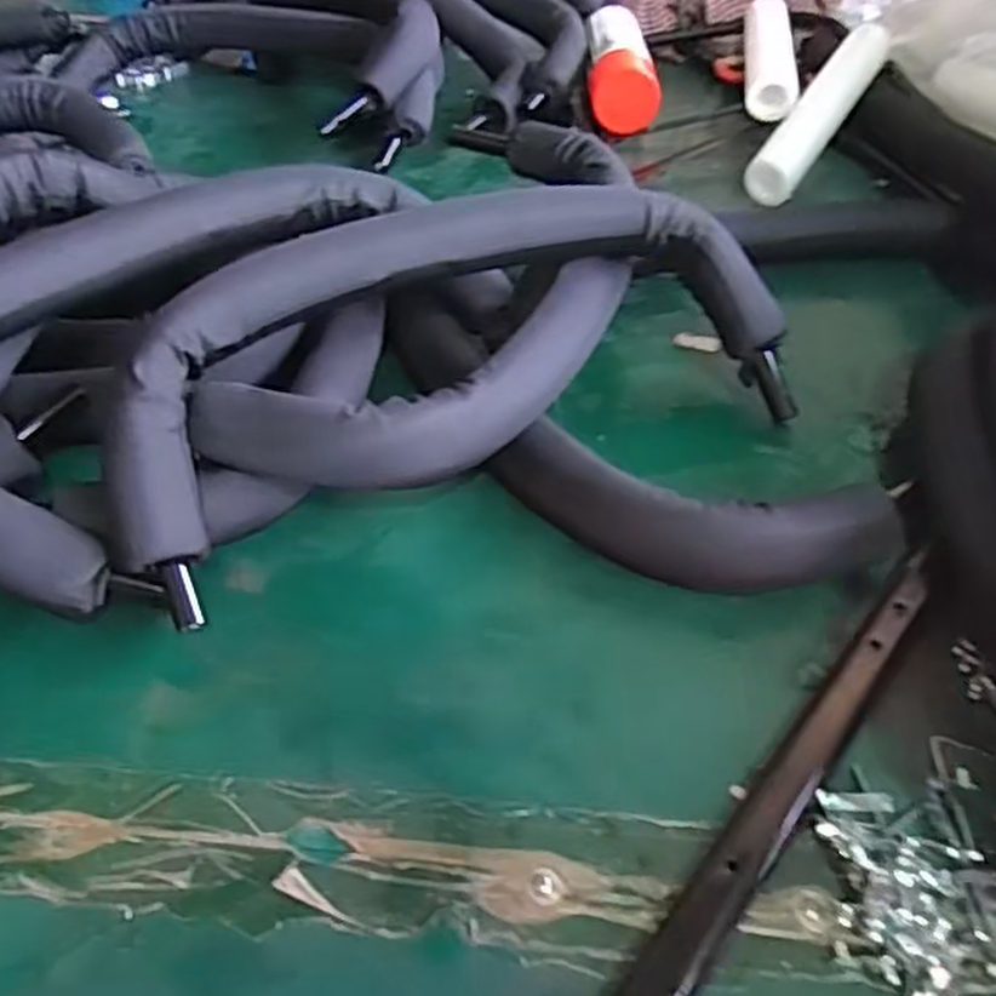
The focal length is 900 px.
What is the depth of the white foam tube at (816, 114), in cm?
82.2
